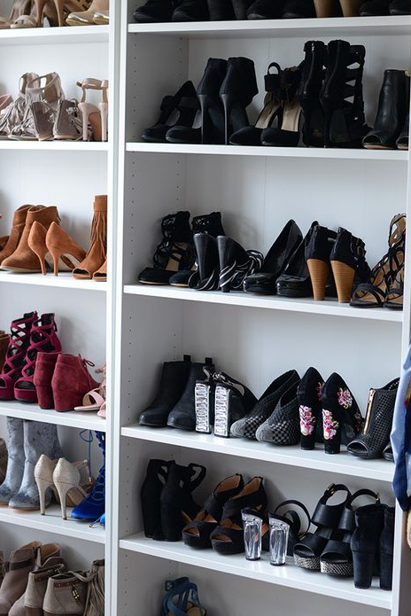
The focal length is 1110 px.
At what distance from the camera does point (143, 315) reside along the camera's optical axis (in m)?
3.32

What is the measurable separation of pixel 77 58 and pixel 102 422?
119 cm

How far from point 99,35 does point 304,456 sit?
1.39 metres

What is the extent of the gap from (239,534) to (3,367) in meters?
1.02

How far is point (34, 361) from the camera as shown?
11.8 feet

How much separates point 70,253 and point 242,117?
0.74 meters

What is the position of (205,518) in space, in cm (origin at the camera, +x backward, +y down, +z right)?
(-331, 62, 0)

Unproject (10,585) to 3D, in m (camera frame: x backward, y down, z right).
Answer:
(-3.64, 0.89, -0.63)

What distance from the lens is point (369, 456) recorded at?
2.92 meters

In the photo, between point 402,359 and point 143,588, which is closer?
point 402,359

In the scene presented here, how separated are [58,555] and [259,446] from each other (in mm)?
1011

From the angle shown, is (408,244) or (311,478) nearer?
(408,244)

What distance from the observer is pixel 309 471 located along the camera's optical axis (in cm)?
328

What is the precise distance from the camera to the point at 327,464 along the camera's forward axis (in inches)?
115

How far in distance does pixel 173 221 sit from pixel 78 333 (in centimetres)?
62

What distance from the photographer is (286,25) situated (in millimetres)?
2910

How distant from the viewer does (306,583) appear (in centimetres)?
299

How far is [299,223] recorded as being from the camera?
10.6 ft

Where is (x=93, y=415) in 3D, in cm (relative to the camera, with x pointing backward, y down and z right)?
(-345, 33, -35)

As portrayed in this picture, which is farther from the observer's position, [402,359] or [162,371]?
[162,371]

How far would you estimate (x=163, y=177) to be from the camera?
3.33 m
